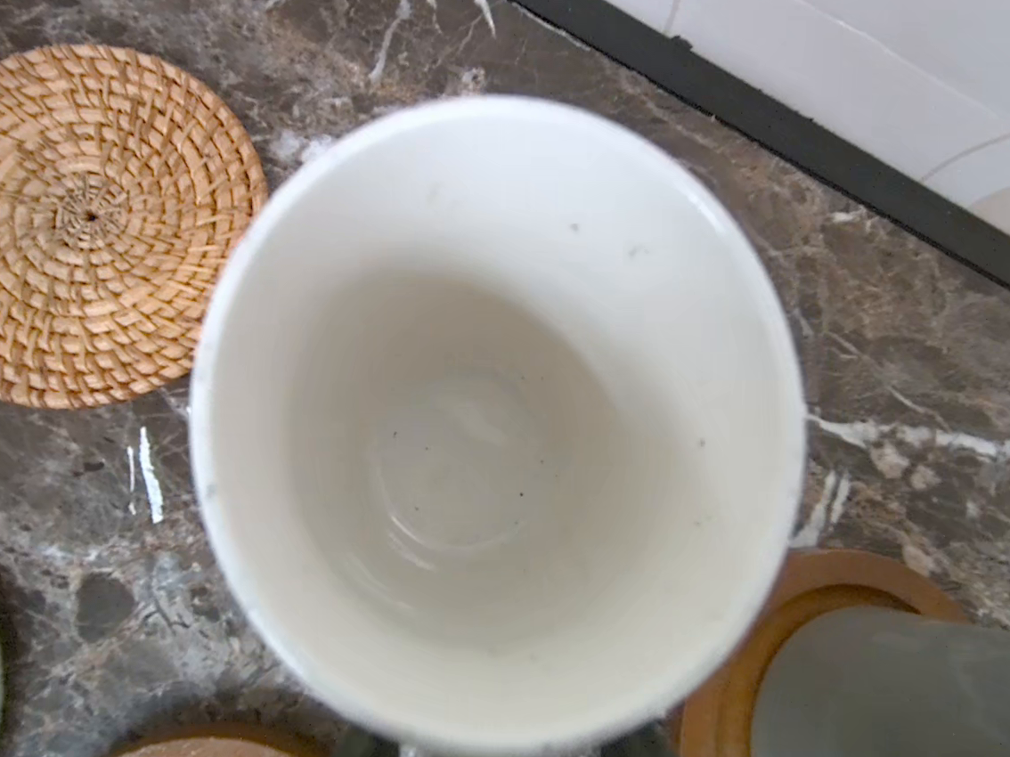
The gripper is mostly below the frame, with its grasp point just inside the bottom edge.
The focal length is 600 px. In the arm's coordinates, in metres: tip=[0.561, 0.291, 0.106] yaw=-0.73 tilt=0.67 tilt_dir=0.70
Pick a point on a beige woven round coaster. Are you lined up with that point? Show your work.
Beige woven round coaster: at (77, 181)
Spot straight below the gripper: (495, 740)
Offset right in the picture ≈ -0.117 m
Offset up in the picture ≈ 0.126 m
Picture right, in the arm's axes = (cos(yaw), sin(yaw)) = (cos(-0.73), sin(-0.73)) = (0.745, -0.667)
Picture up, in the arm's axes = (-sin(yaw), cos(yaw)) = (0.667, 0.745)
Move = offset right × picture right + offset up × picture up = -0.117 × (0.745, -0.667) + 0.126 × (0.667, 0.745) = (-0.003, 0.172) m
New position = tip + move = (0.561, 0.291) + (-0.003, 0.172) = (0.558, 0.463) m
Distance to move = √((-0.003)² + 0.172²) = 0.172 m
Lined up (within 0.02 m)? 0.172 ≥ 0.02, so no
